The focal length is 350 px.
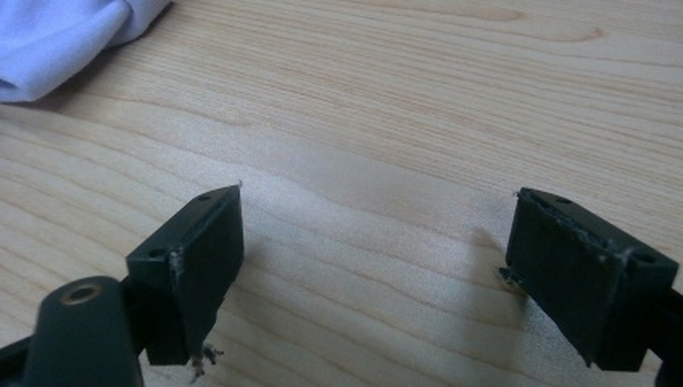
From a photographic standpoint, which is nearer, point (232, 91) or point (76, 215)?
point (76, 215)

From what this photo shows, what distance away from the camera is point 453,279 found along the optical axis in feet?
0.323

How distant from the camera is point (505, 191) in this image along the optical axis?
0.367 feet

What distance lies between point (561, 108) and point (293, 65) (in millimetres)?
103

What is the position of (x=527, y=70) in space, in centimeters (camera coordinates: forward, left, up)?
(13.8, -7.4, 4.9)

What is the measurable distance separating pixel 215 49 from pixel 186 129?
0.042 meters

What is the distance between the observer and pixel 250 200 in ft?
0.363

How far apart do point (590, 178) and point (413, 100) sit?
0.212ft

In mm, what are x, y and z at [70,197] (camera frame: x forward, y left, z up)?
(112, 87, -1)

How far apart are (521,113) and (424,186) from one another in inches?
1.95

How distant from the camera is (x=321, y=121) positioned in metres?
0.126

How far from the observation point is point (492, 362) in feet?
0.290

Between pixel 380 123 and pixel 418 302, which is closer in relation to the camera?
pixel 418 302

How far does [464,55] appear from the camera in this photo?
0.142m

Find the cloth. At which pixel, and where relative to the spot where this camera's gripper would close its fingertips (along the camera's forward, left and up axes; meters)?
(57, 41), offset (0.010, 0.109, 0.060)

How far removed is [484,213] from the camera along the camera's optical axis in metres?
0.108

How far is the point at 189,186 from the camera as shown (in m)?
0.113

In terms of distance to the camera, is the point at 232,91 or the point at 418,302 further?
the point at 232,91
